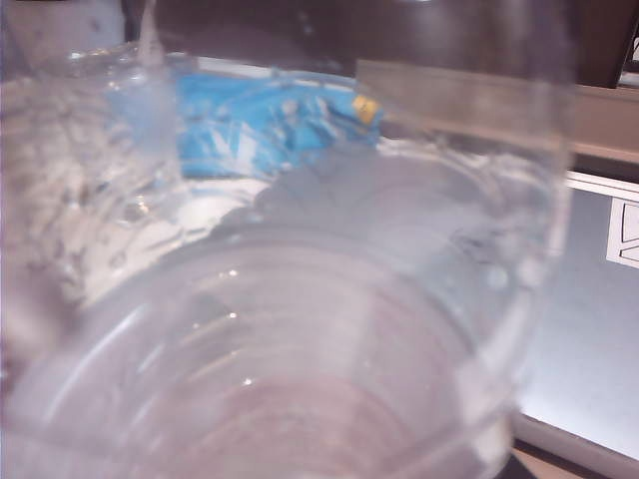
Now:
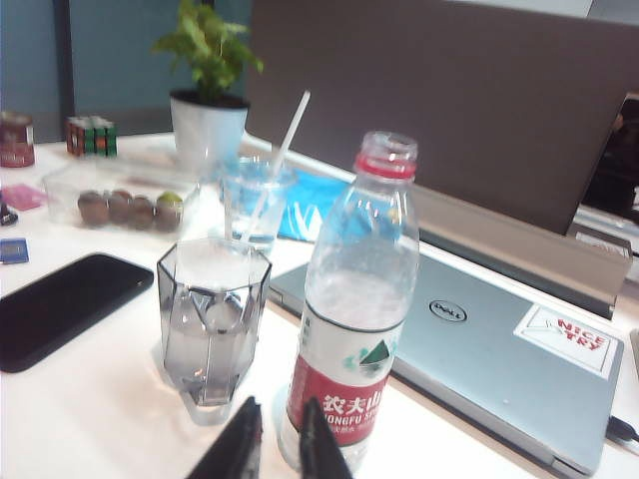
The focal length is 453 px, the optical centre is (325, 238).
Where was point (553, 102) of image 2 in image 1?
out of view
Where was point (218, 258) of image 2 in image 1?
out of view
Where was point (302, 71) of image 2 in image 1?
out of view
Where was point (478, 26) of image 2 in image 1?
out of view
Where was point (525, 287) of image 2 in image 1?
[580, 176]
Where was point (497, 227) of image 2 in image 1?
[514, 98]
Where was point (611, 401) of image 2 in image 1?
out of view
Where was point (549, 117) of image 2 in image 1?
out of view
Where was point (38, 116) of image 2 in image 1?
out of view
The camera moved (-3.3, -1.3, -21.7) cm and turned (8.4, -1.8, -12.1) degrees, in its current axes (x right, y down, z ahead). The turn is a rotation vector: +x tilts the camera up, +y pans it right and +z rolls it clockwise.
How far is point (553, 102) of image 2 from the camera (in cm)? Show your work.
Same point in image 1: out of view, so can't triangulate
Depth by eye ~ 65.5 cm
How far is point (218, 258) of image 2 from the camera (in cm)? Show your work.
Same point in image 1: out of view, so can't triangulate
Depth by eye ~ 36.3 cm
